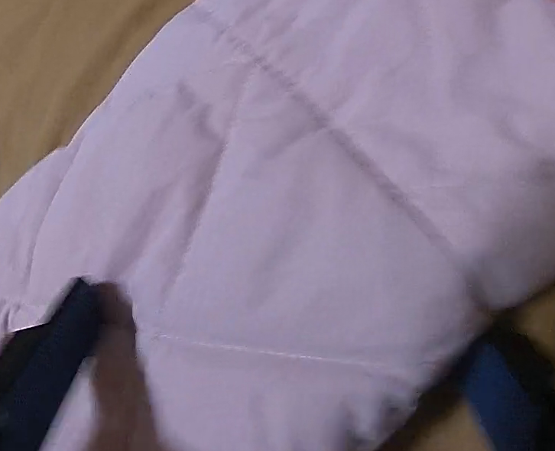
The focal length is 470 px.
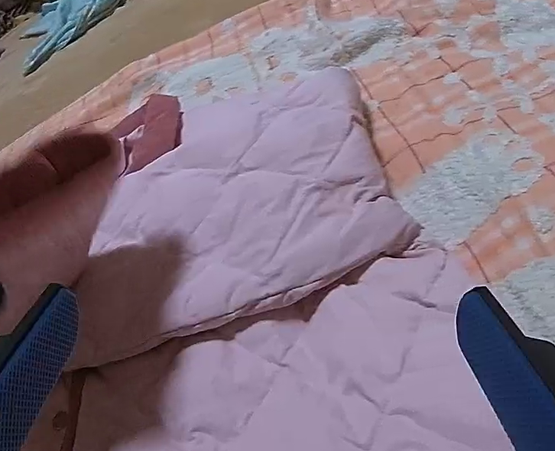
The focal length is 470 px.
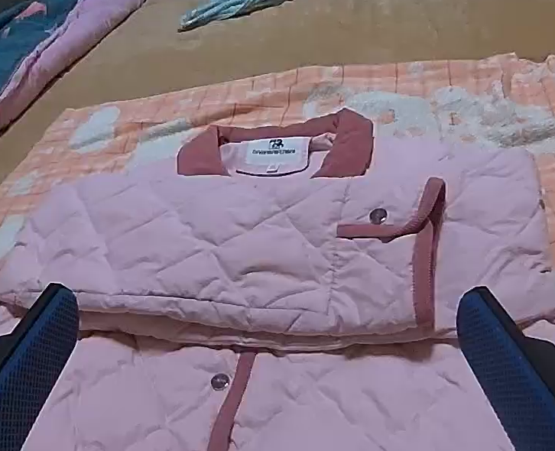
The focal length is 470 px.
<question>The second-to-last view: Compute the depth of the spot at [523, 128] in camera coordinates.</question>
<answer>30.5 cm</answer>
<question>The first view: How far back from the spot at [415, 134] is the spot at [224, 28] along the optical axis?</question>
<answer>3.1 cm</answer>
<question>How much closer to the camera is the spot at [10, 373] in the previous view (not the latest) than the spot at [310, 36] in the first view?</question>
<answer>2.7 cm</answer>
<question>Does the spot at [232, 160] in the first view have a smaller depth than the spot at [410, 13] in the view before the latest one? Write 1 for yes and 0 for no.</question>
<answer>1</answer>
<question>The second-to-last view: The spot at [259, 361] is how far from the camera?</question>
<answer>26.1 cm</answer>
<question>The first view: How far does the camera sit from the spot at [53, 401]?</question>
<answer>8.6 cm</answer>
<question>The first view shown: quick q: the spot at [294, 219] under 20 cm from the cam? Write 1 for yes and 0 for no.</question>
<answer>1</answer>
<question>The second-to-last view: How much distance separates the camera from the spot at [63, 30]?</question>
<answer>98.0 cm</answer>
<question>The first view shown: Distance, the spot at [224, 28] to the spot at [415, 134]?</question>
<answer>6.3 cm</answer>
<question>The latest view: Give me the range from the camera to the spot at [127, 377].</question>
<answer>34.2 cm</answer>
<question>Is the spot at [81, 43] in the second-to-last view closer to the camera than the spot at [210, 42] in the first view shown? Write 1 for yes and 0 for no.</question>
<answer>0</answer>
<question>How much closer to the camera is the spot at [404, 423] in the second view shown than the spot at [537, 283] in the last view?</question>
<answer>11.6 cm</answer>
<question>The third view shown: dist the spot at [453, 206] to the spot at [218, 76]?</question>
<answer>56.7 cm</answer>
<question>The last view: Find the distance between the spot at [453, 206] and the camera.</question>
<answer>38.0 cm</answer>
